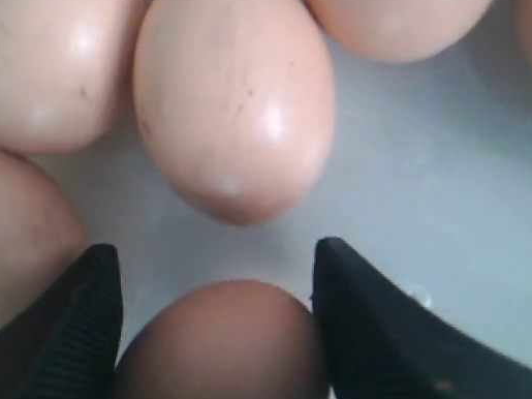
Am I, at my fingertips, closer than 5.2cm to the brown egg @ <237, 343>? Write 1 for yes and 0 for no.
1

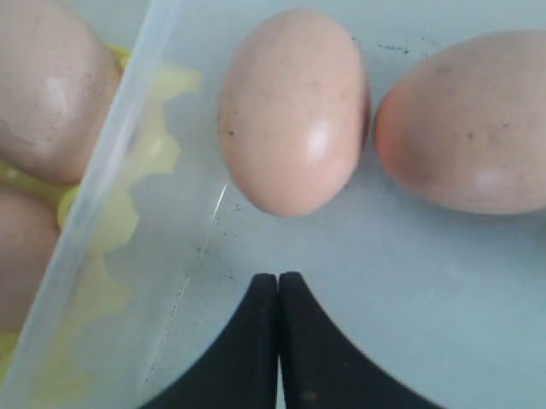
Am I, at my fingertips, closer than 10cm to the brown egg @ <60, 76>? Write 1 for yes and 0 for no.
1

